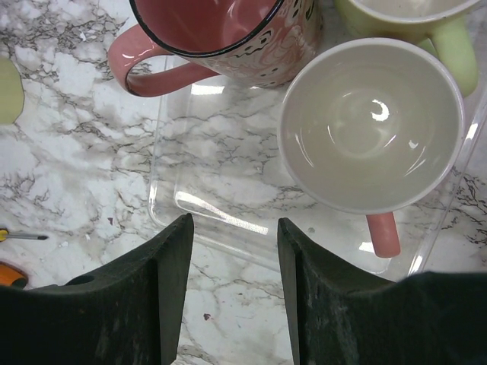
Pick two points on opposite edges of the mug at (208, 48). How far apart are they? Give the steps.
True size ≈ 14.0 cm
Opposite edges: (109, 48), (316, 48)
Size in pixels = 316 - 109 = 207 px
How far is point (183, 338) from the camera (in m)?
0.34
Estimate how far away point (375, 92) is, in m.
0.15
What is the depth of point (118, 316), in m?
0.06
